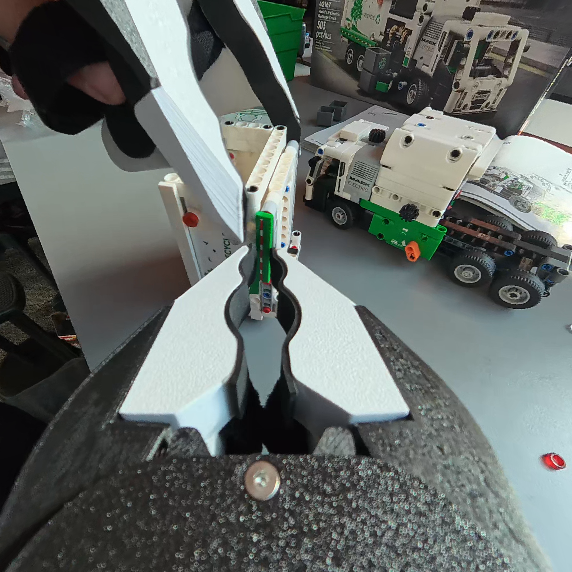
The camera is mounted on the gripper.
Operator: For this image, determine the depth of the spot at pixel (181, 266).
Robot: about 25.2 cm
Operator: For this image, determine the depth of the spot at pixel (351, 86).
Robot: about 49.7 cm
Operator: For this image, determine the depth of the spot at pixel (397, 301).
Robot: about 23.8 cm
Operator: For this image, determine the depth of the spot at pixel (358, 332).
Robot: about 8.7 cm
